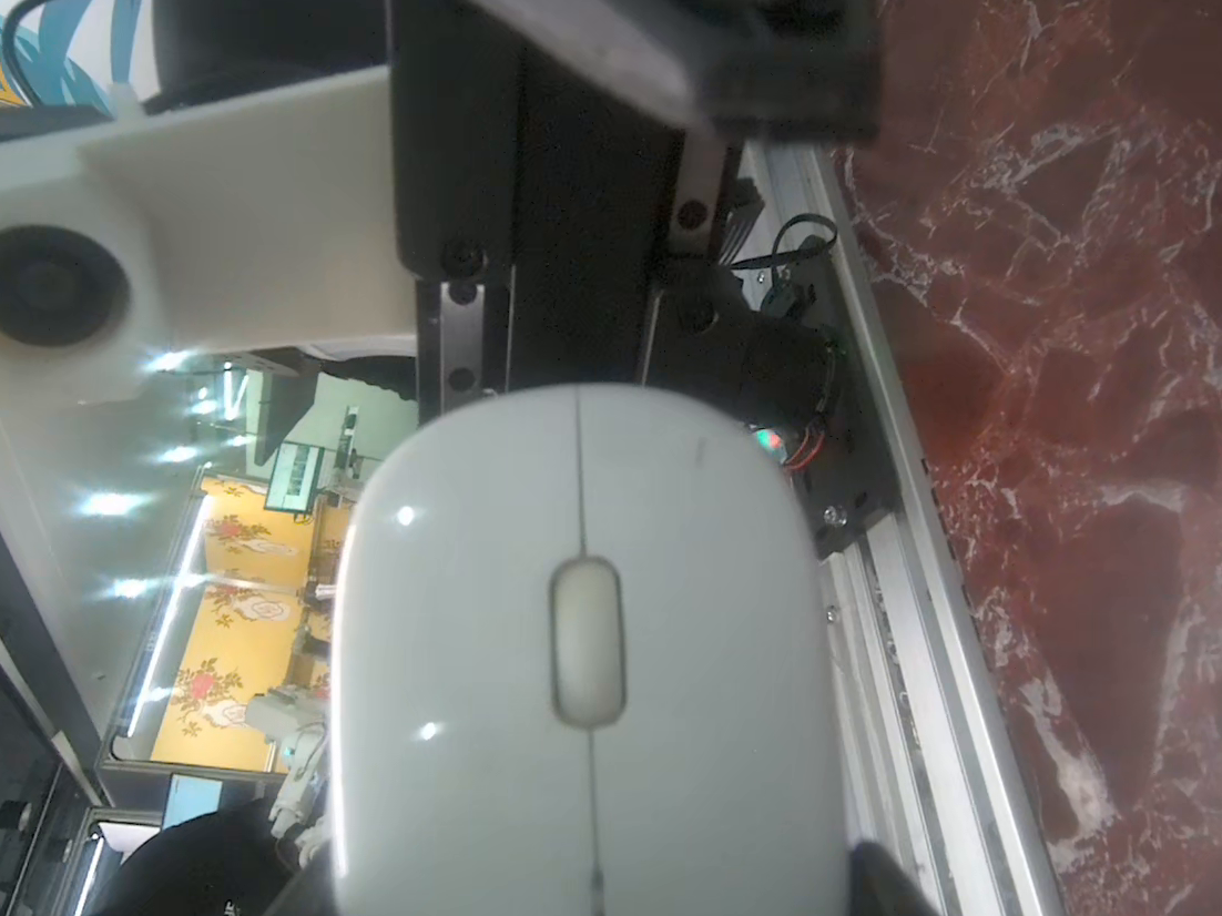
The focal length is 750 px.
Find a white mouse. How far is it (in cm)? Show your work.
Location: (596, 846)
Edges: (333, 756), (837, 756)
Size in the image = 837 - 333 = 504 px
Physical size ≈ 5.1 cm
Distance from the camera = focal length * physical size / size in the image = 750 * 5.1 / 504 = 7.6 cm
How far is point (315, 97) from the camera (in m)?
0.12
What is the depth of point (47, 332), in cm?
12.3
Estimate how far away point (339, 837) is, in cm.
7.7
